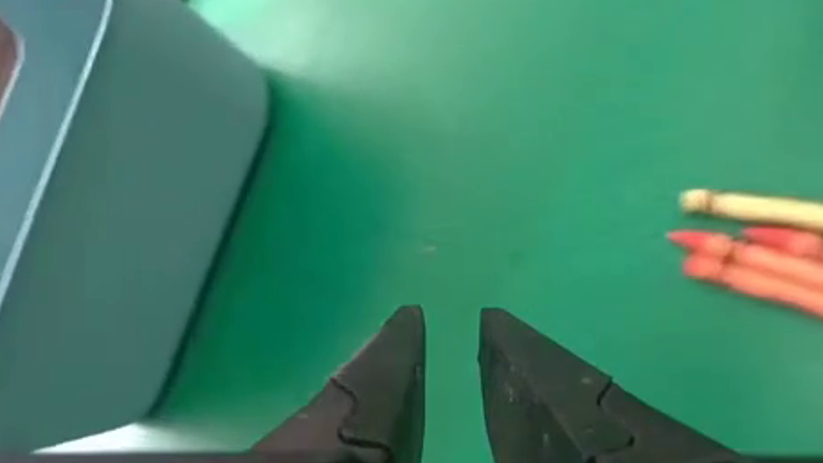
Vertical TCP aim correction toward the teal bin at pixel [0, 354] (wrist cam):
down
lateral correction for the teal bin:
left
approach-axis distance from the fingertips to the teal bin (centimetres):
12.0
